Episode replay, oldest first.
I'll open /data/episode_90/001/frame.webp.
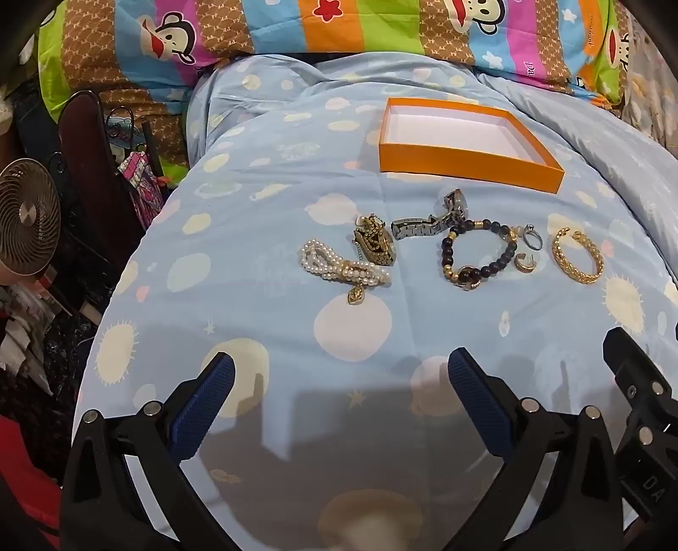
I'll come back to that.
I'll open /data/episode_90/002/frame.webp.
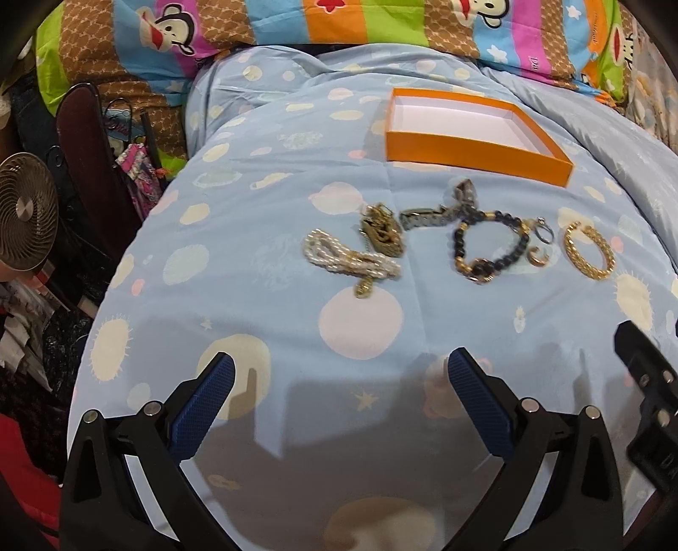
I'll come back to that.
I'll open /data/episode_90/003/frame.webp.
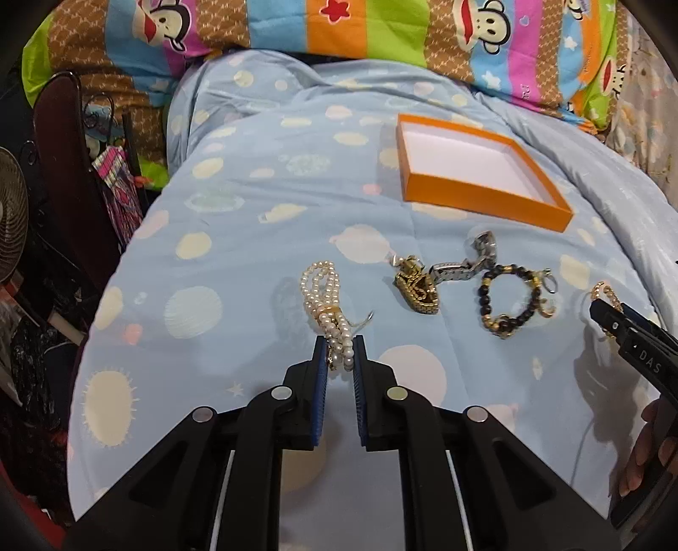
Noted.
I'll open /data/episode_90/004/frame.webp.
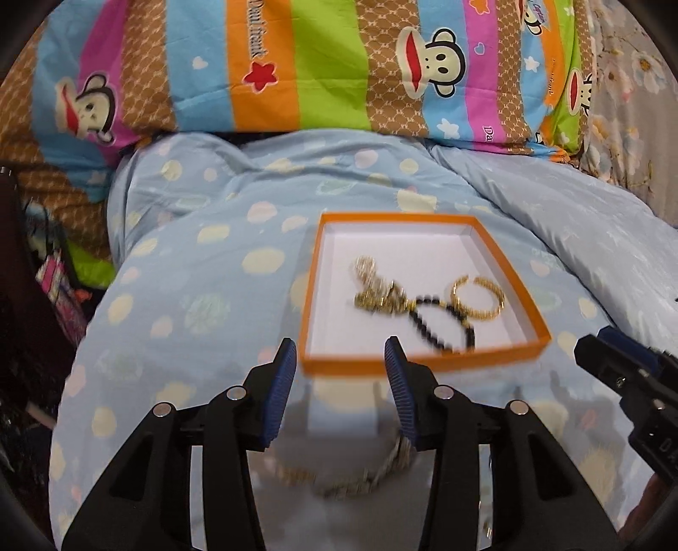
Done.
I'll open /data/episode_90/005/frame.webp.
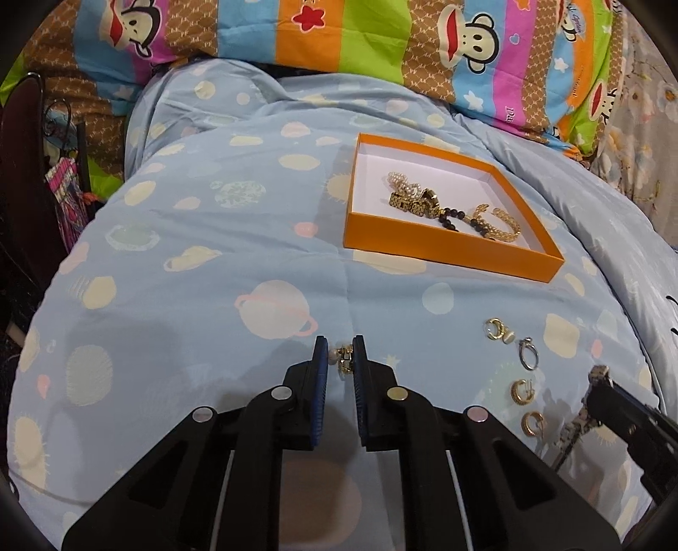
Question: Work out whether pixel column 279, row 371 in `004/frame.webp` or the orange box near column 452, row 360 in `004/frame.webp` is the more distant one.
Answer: the orange box near column 452, row 360 in `004/frame.webp`

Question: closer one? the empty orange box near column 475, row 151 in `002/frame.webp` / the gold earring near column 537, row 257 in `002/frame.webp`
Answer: the gold earring

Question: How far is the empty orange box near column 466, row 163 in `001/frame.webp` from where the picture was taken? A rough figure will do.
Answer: 21 cm

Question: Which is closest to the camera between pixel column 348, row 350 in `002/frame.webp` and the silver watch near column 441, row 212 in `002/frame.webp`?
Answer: pixel column 348, row 350 in `002/frame.webp`

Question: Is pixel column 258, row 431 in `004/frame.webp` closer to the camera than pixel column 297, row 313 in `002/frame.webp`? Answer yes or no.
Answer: yes

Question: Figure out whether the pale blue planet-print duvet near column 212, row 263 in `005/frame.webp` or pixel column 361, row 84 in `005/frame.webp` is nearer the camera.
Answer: the pale blue planet-print duvet near column 212, row 263 in `005/frame.webp`

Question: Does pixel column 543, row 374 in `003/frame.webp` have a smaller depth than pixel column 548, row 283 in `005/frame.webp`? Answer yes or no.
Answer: yes

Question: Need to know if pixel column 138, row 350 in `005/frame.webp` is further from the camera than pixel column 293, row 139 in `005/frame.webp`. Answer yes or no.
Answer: no

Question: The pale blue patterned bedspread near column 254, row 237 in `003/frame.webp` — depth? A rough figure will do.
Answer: 21 cm

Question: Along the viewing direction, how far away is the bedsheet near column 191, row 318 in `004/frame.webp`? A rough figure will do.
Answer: 23 cm

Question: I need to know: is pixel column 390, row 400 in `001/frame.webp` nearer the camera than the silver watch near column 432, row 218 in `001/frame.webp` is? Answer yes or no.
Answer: yes

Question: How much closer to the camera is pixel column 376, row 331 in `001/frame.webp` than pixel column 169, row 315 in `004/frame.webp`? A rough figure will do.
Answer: 8 cm

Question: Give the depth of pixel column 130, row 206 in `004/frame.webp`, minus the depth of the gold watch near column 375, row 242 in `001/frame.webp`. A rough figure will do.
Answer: 21 cm

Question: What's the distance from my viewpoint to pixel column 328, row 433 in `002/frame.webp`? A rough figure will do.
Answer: 11 cm

